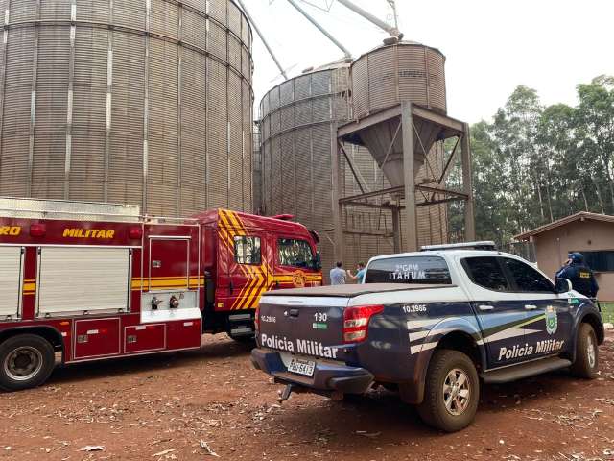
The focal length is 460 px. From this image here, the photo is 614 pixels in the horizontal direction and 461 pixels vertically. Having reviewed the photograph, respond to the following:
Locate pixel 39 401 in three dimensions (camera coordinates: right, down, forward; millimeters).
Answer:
(-3856, 2471, 6574)

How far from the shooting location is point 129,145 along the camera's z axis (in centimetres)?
1709

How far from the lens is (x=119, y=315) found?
8.17 m

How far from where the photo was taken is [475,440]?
4.53m

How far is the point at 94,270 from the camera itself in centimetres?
802

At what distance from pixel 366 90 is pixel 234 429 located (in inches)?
536

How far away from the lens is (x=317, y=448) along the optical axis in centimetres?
446

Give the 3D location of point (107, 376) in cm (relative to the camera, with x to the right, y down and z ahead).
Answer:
(-361, 263, 826)

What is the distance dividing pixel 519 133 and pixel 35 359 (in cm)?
5087

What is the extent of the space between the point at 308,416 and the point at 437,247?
9.62 ft

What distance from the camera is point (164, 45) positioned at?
18.2m

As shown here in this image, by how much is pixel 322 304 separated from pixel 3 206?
6.13 m

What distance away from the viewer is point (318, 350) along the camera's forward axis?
4.54 meters

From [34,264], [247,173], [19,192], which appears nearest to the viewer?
[34,264]

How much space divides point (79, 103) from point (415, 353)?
1659 cm

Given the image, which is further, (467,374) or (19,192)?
(19,192)

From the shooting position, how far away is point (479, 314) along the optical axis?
5242 millimetres

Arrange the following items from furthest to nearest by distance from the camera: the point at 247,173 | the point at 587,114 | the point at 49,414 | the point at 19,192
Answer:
the point at 587,114
the point at 247,173
the point at 19,192
the point at 49,414

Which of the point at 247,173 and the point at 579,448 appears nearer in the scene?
the point at 579,448

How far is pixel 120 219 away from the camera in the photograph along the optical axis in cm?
841

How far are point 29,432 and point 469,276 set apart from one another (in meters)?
5.41

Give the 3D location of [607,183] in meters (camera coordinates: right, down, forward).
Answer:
(28.72, -4.44, 43.50)

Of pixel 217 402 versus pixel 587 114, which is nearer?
pixel 217 402
